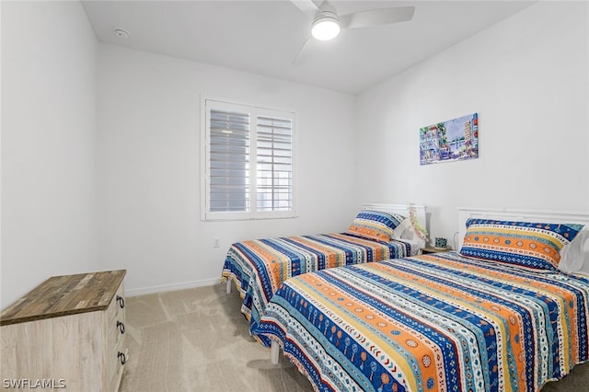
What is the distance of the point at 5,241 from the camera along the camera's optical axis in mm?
1201

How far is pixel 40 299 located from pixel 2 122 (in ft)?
2.71

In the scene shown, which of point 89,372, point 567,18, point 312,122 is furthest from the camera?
point 312,122

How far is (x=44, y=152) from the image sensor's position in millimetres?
1590

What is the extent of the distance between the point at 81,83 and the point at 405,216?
3.65 metres

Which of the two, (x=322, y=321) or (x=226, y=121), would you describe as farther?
(x=226, y=121)

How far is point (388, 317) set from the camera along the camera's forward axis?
1.29 metres

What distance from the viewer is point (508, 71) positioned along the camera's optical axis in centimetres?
253

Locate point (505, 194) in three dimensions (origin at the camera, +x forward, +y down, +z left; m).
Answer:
(2.55, -0.01, -1.98)

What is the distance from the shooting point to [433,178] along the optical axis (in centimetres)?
322

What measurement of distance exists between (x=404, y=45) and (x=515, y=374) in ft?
9.96

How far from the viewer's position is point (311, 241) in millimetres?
3129

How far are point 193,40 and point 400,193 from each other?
3080mm

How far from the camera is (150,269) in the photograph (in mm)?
3146

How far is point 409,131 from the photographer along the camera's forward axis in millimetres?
3521

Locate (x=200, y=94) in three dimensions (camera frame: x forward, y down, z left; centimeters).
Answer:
(338, -126, 117)

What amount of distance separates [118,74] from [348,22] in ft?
8.28

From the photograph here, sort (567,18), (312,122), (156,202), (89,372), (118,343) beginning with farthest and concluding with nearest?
(312,122)
(156,202)
(567,18)
(118,343)
(89,372)

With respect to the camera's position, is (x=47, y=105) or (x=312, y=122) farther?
(x=312, y=122)

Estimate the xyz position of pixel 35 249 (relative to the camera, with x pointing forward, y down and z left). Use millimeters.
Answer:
(1459, 289, 1390)

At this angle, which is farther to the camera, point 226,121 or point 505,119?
point 226,121

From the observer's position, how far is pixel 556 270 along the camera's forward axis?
1914 millimetres

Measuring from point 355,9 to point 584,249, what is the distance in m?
2.65
